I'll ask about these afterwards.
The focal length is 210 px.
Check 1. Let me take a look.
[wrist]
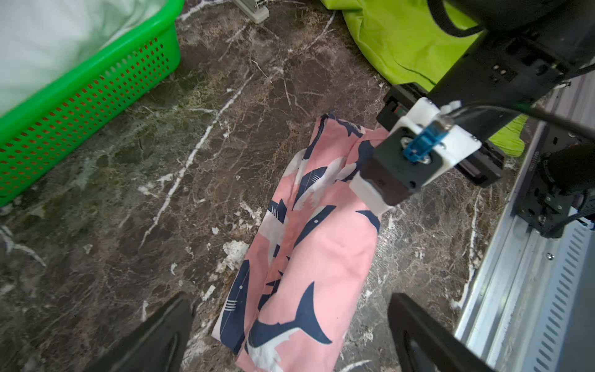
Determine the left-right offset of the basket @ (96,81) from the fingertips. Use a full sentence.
The side offset from the fingertips to the basket @ (96,81) works out to 8.1 inches to the left.

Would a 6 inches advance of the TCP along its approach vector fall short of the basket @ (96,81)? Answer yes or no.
Yes

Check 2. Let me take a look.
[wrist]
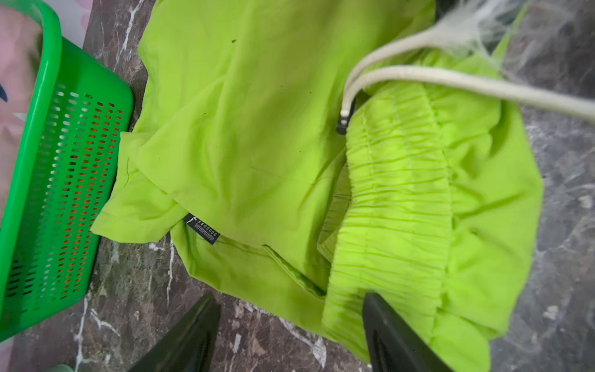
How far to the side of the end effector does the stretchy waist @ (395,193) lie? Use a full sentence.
The lateral shift required before the jaws line up with the stretchy waist @ (395,193) is 1.9 inches to the right.

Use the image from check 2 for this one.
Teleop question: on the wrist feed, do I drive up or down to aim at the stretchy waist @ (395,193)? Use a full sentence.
To point right at the stretchy waist @ (395,193), the image-frame shift for the gripper is up.

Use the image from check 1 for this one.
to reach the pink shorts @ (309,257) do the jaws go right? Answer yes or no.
Yes

